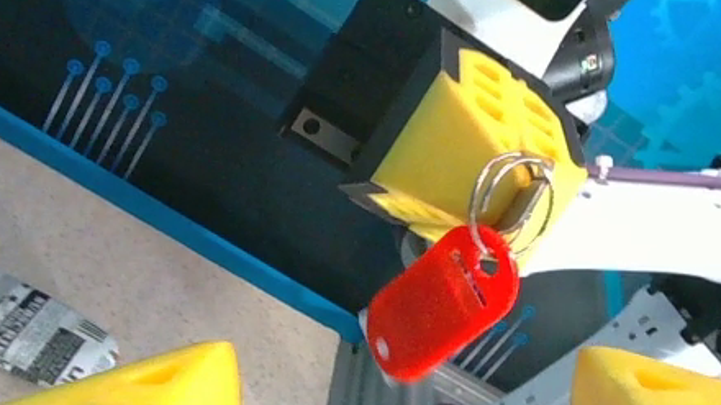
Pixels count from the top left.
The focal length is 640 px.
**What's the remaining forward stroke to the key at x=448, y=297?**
Around 1.6 in

